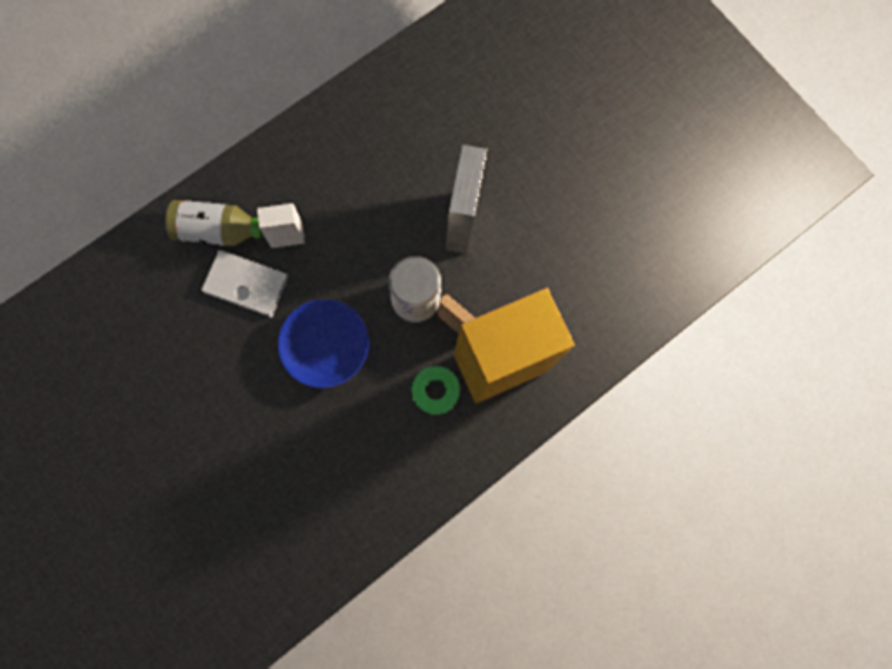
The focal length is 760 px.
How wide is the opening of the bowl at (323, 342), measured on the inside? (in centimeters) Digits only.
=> 13.0
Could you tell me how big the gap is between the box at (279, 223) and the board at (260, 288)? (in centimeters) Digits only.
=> 3.5
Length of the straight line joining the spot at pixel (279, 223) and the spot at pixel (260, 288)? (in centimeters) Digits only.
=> 11.7
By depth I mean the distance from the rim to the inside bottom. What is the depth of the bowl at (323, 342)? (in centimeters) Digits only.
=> 3.0
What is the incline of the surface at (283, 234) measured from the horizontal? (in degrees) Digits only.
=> 90
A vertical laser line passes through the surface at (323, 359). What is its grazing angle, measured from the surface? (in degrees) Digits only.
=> 90
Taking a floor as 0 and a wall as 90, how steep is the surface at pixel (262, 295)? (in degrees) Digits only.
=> 0
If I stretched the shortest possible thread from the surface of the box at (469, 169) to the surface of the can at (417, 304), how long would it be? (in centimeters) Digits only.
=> 5.6
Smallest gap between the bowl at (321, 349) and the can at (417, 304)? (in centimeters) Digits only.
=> 5.2
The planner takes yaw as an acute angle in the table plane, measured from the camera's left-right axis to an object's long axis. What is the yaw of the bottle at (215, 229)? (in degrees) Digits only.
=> 5
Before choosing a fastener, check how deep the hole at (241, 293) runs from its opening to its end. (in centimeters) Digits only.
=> 1.0
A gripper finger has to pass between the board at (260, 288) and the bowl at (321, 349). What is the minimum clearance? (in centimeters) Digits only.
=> 3.6
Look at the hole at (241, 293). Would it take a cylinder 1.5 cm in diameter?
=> yes
